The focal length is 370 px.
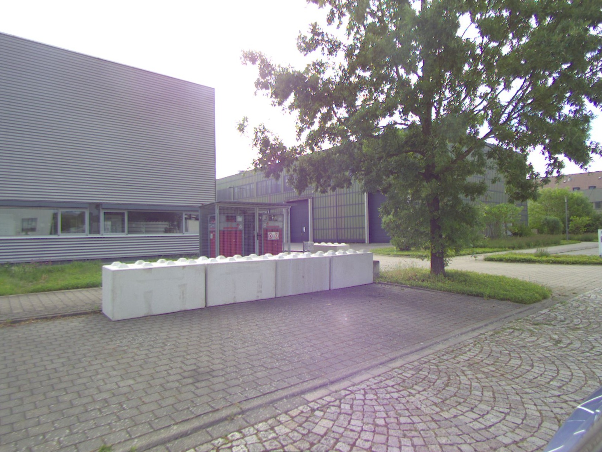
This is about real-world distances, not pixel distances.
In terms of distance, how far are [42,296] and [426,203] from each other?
974 cm

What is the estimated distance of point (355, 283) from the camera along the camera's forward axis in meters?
9.58

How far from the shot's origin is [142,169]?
16824 mm

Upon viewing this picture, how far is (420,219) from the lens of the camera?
32.7 feet

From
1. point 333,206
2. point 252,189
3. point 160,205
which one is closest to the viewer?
point 160,205

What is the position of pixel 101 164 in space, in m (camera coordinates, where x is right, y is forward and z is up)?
(-8.54, 15.71, 2.52)

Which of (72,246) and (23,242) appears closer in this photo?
(23,242)

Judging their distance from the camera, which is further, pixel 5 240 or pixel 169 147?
pixel 169 147

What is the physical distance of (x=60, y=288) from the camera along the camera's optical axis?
854cm

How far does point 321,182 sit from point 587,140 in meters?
6.56

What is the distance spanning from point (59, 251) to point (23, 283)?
5662 millimetres

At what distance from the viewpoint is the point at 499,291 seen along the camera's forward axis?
7999mm

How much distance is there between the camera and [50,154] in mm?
14501

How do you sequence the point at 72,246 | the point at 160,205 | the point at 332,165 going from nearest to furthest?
the point at 332,165, the point at 72,246, the point at 160,205

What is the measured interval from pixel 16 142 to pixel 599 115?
58.4 feet

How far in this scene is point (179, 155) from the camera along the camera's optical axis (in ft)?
59.1

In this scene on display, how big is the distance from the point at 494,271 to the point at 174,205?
44.7 ft

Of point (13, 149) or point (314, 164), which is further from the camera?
point (13, 149)

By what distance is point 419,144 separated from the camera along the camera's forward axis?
387 inches

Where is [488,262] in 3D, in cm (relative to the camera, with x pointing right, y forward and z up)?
(778, 1580, -146)

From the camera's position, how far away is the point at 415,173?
10313 mm

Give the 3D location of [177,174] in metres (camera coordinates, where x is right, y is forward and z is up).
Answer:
(-6.00, 17.89, 2.38)

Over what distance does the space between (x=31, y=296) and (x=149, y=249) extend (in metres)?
9.41
